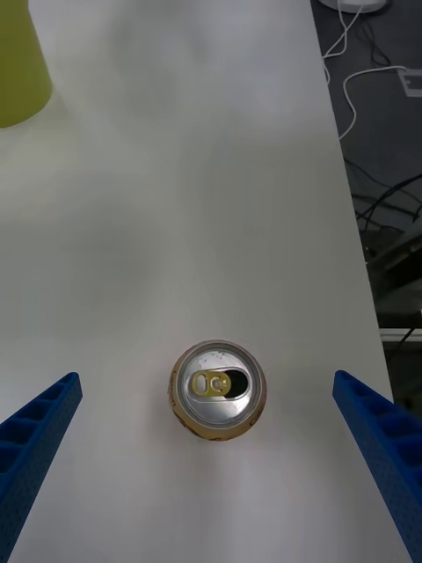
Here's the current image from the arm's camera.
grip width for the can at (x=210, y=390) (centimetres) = 6.3
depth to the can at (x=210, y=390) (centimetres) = 21.7
